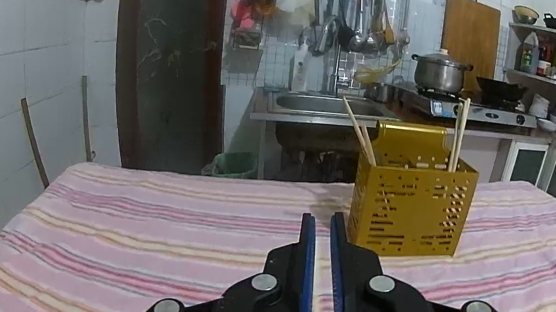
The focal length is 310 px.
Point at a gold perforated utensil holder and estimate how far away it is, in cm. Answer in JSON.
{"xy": [411, 211], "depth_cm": 37.9}
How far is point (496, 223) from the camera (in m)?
0.480
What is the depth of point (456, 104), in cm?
128.4
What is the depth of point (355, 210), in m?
0.419
